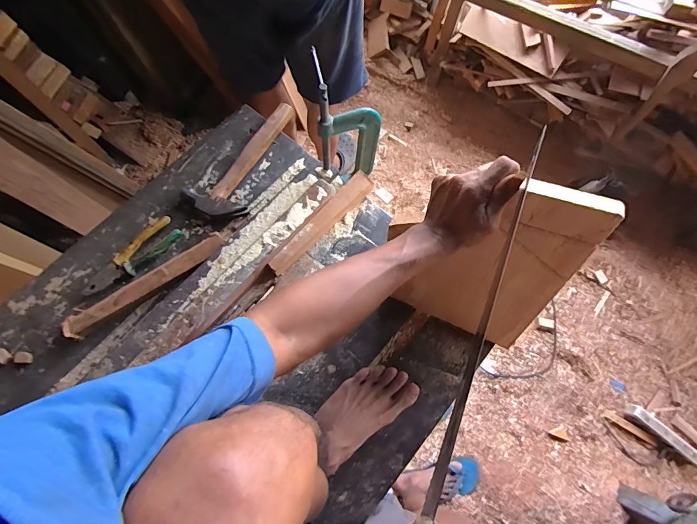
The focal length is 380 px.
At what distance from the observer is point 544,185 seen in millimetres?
399

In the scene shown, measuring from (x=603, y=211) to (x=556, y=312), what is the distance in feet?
3.70

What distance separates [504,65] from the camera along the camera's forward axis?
150.8 cm

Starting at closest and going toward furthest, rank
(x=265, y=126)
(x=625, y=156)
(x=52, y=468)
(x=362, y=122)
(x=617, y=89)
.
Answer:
(x=52, y=468), (x=362, y=122), (x=265, y=126), (x=617, y=89), (x=625, y=156)

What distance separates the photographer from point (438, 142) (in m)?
1.69

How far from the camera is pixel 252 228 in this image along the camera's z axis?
26.91 inches

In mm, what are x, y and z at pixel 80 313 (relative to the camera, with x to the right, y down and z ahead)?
(-471, 90, 659)

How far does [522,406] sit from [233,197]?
113.1 cm

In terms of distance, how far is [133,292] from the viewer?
0.67 m

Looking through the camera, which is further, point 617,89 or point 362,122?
point 617,89

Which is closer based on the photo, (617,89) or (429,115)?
(617,89)

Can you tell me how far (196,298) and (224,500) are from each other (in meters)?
0.50

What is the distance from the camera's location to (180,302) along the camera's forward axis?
644mm

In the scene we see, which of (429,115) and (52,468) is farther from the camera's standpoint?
(429,115)

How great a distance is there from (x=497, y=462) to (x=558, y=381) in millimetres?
357

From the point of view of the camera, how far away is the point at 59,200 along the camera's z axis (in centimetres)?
123.6

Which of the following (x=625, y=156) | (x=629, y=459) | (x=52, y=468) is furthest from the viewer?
(x=625, y=156)

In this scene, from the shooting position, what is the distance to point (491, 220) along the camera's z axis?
0.41 m

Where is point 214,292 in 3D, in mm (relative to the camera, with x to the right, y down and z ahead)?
(-230, 53, 643)

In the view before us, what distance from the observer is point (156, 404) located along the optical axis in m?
0.24

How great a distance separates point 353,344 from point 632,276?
4.202 ft

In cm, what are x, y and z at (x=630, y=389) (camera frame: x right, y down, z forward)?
(98.7, 44.5, 131.3)

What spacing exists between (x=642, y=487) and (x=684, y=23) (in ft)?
4.84
